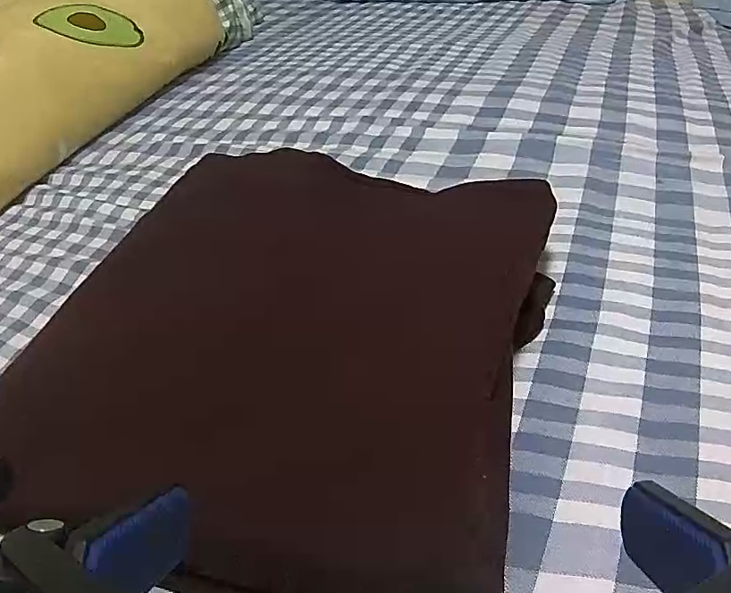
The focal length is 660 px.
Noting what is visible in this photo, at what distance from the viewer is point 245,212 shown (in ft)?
1.51

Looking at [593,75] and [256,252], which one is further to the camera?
[593,75]

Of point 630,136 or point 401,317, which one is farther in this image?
point 630,136

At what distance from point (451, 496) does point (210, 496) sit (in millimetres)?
105

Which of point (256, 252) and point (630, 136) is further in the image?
point (630, 136)

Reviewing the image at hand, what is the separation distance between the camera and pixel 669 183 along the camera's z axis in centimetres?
52.3

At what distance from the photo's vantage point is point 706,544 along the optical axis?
0.296 ft

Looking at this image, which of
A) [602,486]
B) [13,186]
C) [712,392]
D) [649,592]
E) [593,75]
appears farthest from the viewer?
[593,75]

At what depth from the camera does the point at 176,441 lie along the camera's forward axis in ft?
1.00

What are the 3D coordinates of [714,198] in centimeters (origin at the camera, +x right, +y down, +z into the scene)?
(28.8, -8.4, 49.8)

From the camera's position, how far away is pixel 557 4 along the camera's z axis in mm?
1128

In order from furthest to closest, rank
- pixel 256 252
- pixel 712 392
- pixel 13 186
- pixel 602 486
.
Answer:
pixel 13 186 → pixel 256 252 → pixel 712 392 → pixel 602 486

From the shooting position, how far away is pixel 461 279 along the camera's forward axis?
1.183 feet

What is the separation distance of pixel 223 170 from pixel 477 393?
314mm

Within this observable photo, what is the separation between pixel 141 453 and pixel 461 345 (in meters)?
0.16

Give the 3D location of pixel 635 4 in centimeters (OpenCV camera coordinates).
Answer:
(51.3, -57.4, 113.3)

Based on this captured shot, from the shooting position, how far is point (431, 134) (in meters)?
0.63

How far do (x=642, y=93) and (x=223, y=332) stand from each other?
0.59 m

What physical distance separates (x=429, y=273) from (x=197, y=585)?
0.683ft

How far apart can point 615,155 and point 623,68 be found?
302 mm

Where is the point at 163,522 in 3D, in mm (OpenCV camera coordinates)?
(-38, 41, 115)

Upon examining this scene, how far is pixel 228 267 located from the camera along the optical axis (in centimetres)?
41.3

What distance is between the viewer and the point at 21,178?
617 mm
